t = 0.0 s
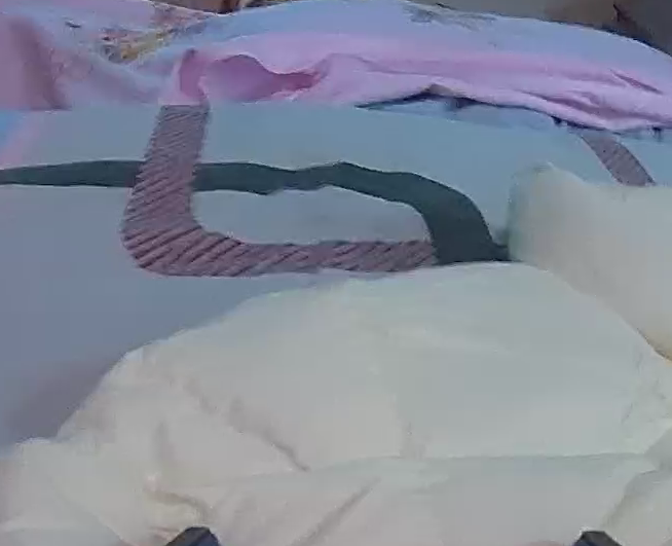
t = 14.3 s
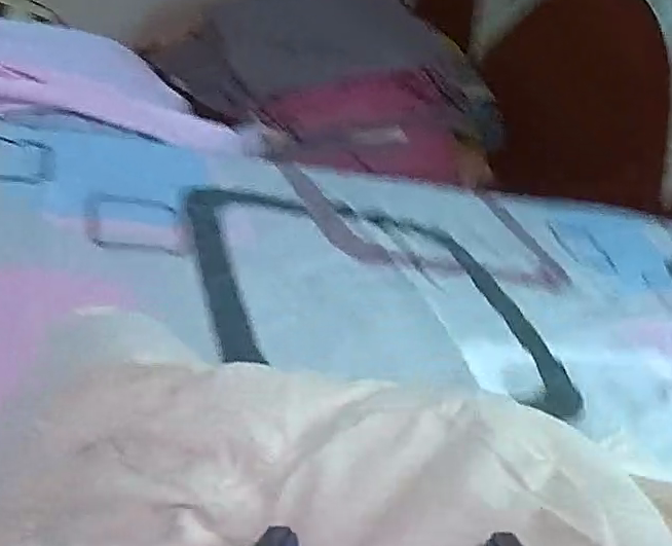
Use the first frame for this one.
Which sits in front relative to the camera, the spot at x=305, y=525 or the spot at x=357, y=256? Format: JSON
{"result": "spot at x=305, y=525"}

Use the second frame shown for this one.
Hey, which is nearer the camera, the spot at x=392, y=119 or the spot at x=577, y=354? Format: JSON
{"result": "spot at x=577, y=354"}

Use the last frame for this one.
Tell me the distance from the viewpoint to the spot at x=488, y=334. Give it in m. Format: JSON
{"result_m": 0.494}

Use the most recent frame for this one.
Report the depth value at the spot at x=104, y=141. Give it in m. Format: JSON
{"result_m": 0.545}

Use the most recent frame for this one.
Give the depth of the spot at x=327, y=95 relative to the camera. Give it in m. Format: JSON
{"result_m": 1.434}

